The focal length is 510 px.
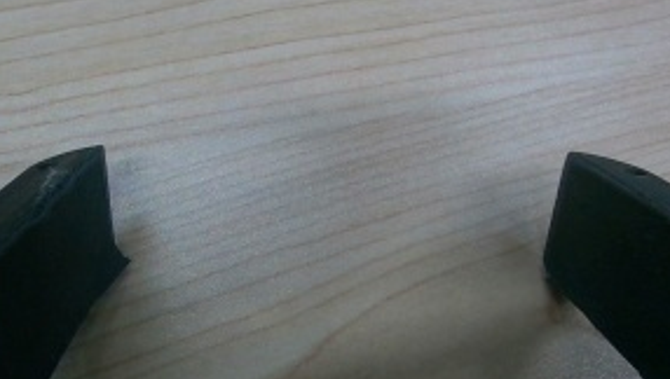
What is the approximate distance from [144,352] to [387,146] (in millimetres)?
65

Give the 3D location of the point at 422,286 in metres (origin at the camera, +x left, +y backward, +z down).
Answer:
(-0.017, -0.102, 0.019)

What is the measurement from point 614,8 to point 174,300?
128 mm

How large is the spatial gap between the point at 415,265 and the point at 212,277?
0.040 m

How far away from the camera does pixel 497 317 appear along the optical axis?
10.1 cm

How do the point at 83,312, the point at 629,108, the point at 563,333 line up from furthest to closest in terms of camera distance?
the point at 629,108 > the point at 563,333 > the point at 83,312

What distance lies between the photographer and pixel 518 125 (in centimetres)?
11.8

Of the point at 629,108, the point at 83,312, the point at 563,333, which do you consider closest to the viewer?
the point at 83,312

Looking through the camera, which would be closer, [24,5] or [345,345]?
[345,345]

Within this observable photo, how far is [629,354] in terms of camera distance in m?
0.076

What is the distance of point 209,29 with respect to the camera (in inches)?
4.76

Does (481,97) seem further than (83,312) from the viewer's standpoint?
Yes

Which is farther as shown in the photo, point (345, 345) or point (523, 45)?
point (523, 45)

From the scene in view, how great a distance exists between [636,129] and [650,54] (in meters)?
0.023

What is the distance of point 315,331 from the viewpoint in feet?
0.319

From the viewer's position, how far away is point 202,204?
10.4 centimetres

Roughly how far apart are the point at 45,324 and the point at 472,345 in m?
0.073

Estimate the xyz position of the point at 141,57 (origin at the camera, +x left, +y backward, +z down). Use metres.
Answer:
(0.046, -0.116, -0.032)

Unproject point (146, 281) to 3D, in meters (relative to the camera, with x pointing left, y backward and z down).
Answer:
(0.037, -0.097, 0.018)

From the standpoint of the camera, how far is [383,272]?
0.336ft

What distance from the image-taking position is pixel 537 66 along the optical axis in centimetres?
12.4

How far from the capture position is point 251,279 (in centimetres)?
9.9
